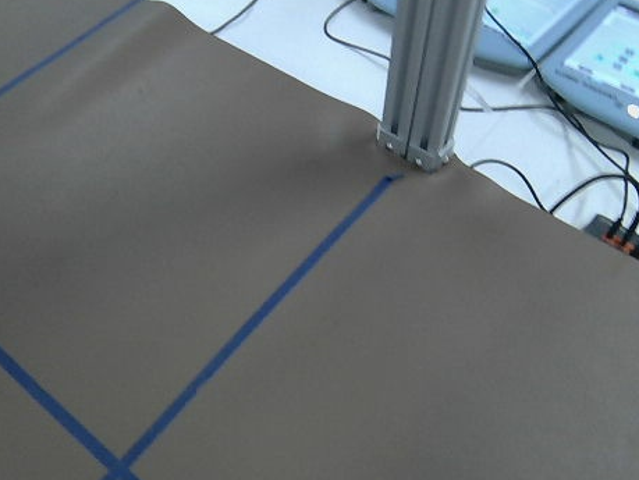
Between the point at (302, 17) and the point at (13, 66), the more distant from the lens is the point at (302, 17).
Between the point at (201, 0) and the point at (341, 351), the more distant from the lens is the point at (201, 0).
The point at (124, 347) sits 20 in from the camera.
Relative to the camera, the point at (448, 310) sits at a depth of 21 in.
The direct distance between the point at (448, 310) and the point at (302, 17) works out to 22 in.
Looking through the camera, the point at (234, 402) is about 19 in away.
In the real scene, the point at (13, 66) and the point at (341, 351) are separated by 20 in, point to point.
